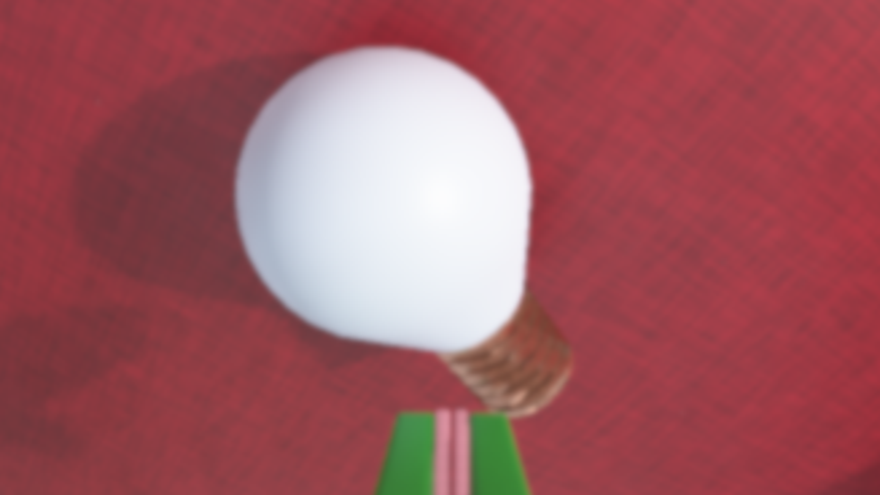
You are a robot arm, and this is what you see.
quick check: the spot at (283, 4) left or right of the tool tip
Confirmed: left.
Could you work out how far sideways the hand must move to line up with the bulb at (402, 219) (cm)?
It's 0.8 centimetres left.
Figure out if the end effector must move up or down in its own image frame to point at the bulb at (402, 219).
The gripper should go up.
Robot self-check: advance 0.84 centimetres in gripper direction; still short of the bulb at (402, 219)? Yes or no?
yes
